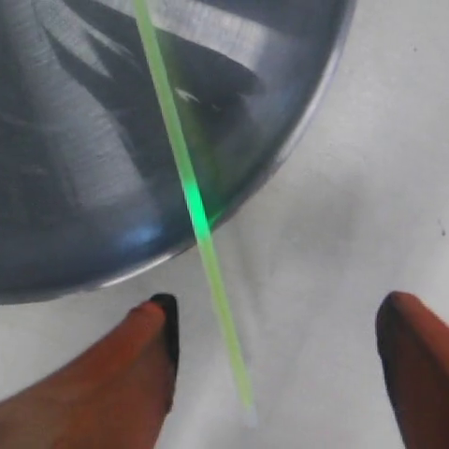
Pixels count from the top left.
(1) Need to move the gripper away from the stick at x=188, y=193 — which way sideways should it go?
Solution: right
(2) Horizontally in the photo, is the path from the stick at x=188, y=193 to the plate at x=71, y=186 to the right or to the left?
Solution: left
(3) Considering only down and up in the image, which one backs the gripper off from the plate at x=71, y=186?
Solution: down
